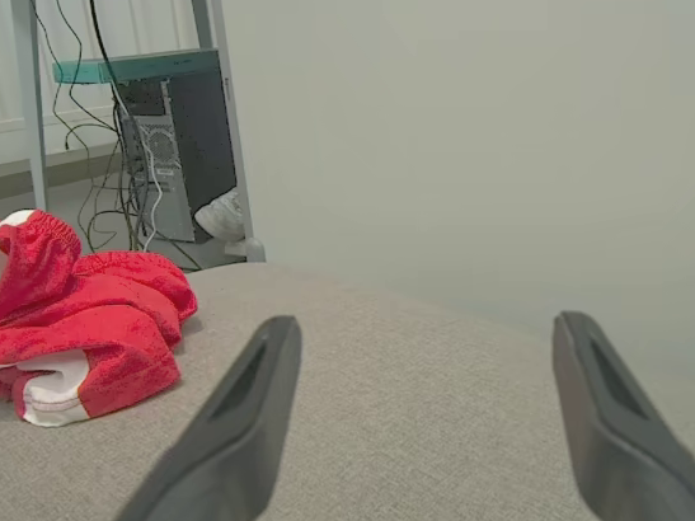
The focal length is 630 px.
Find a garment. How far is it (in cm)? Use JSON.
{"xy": [47, 331], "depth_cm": 36.1}
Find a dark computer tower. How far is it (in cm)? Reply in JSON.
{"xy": [178, 127], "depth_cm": 145.3}
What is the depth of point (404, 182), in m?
0.840
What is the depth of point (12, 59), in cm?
207.8
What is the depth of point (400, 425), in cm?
34.7
